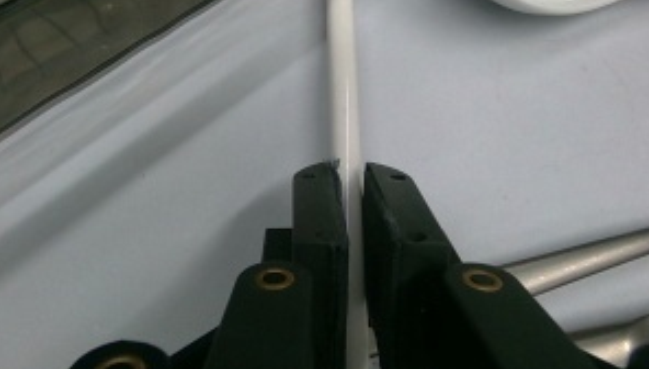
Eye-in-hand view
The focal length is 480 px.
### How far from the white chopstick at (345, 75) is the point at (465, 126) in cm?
3.6 centimeters

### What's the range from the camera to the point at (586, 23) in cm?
14.9 centimeters

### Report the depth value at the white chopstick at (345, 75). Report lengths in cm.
13.1 centimeters

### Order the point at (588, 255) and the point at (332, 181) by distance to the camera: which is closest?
the point at (332, 181)

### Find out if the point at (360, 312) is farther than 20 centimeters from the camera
nope

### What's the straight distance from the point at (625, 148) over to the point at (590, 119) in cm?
1.2 centimeters

